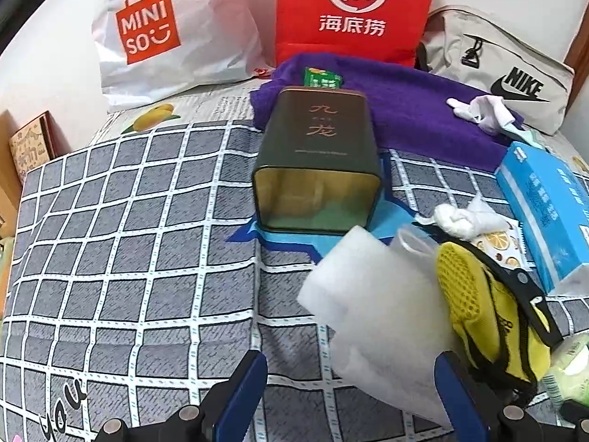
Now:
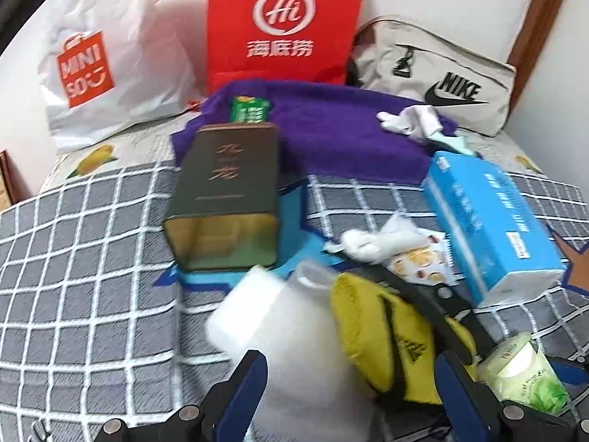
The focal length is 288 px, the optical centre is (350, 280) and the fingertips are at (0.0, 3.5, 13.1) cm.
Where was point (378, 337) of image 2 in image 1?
[488, 307]
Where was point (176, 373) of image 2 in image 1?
[255, 335]
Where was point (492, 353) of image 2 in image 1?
[559, 347]
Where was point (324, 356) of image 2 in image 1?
[423, 325]
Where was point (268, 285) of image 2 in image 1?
[370, 246]
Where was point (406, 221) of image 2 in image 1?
[485, 205]
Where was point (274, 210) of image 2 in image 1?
[377, 173]
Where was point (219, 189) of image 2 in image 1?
[318, 145]
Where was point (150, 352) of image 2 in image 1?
[223, 311]
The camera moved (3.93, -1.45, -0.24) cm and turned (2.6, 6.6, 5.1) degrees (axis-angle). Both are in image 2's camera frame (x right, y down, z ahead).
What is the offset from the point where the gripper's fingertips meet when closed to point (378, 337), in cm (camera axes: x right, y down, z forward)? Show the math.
In image 1: (488, 307)
Lens distortion: too large to triangulate
Depth by eye ≈ 13.8 cm
Right of the camera = (x − centre x) × depth / focal length = (378 − 350) × 13.8 / 288 = 1.3 cm
Down from the camera = (y − centre y) × depth / focal length = (337 − 280) × 13.8 / 288 = 2.7 cm
From the fingertips = (right, down, depth) − fingertips = (1.3, 2.7, 13.8) − (0.0, 3.5, 13.1) = (1.3, -0.8, 0.7) cm
Between the fingers? maybe
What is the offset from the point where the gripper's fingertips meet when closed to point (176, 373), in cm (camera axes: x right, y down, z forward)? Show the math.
In image 1: (255, 335)
Lens distortion: too large to triangulate
Depth by eye ≈ 14.5 cm
Right of the camera ≈ -10.6 cm
Down from the camera ≈ 5.7 cm
From the fingertips = (right, down, depth) − fingertips = (-10.6, 5.7, 14.5) − (0.0, 3.5, 13.1) = (-10.6, 2.2, 1.4) cm
Between the fingers? no
